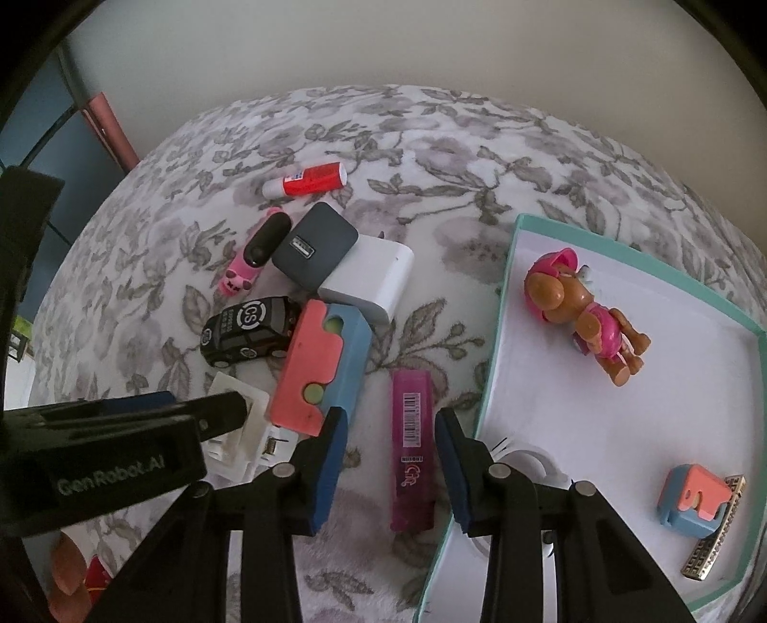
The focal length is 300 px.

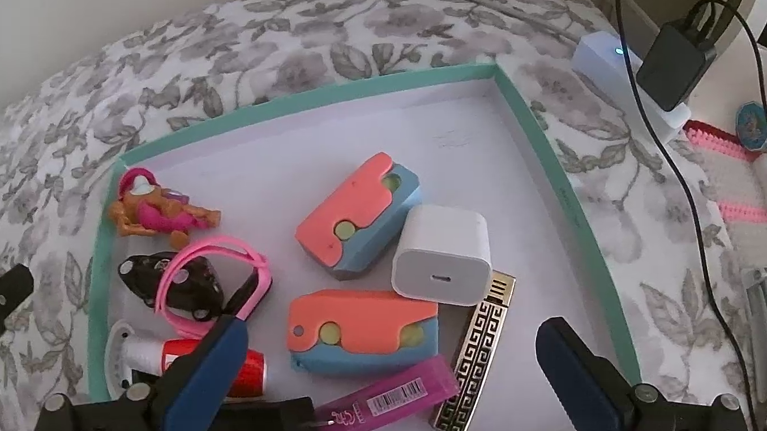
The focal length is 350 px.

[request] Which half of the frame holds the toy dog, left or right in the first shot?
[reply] right
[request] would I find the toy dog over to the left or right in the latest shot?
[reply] left
